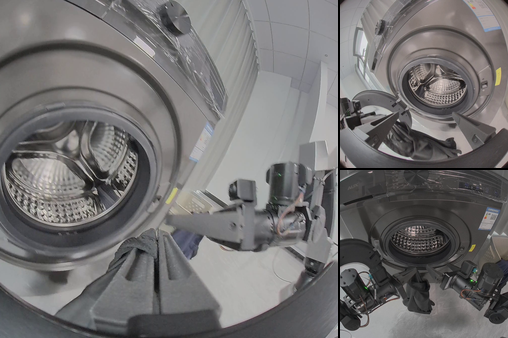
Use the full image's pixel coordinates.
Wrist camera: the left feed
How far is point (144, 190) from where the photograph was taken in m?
0.307

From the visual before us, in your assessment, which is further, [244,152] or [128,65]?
[244,152]

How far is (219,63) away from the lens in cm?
100.3

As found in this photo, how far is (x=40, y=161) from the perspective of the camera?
1.020ft

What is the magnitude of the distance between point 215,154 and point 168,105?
6.327 feet

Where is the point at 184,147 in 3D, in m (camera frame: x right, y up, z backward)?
(0.037, 0.050, -0.309)

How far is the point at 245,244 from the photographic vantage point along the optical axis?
0.111 meters

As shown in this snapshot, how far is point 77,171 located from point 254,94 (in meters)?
2.890

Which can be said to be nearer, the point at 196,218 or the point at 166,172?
the point at 196,218

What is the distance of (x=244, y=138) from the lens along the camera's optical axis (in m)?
2.118

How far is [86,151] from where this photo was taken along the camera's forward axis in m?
0.414

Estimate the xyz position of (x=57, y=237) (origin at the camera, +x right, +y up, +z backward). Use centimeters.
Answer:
(-25.0, -16.6, -21.5)

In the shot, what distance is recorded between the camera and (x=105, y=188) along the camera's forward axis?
0.511 metres

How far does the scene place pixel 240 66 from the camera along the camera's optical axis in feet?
4.260

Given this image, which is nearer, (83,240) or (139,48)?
(139,48)

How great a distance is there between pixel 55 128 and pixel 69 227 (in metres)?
0.296

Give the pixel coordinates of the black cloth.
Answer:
(138, 244)

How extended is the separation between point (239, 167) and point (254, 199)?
2290 millimetres
